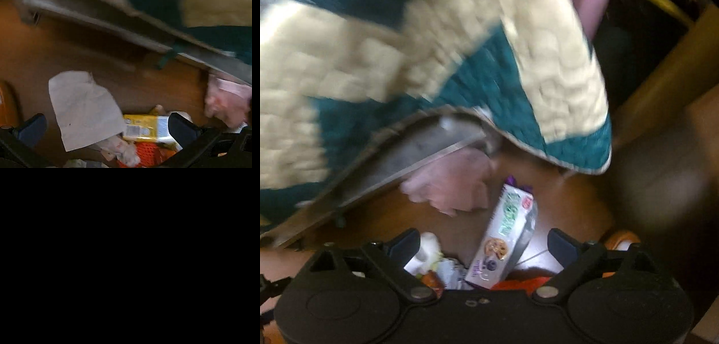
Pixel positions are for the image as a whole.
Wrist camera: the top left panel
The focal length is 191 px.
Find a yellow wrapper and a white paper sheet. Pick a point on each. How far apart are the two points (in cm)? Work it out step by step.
Yellow wrapper: at (143, 129), depth: about 32.1 cm
White paper sheet: at (84, 108), depth: about 34.4 cm
Difference in the image plane: about 11.2 cm
Depth difference = 34.4 - 32.1 = 2.3 cm
Straight-line distance = sqrt(difference in the image plane^2 + depth difference^2) = sqrt(11.2^2 + 2.3^2) = 11.4 cm
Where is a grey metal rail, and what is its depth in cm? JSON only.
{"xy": [110, 27], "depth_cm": 28.4}
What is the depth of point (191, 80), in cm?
39.9
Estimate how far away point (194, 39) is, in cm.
19.0
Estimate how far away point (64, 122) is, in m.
0.348
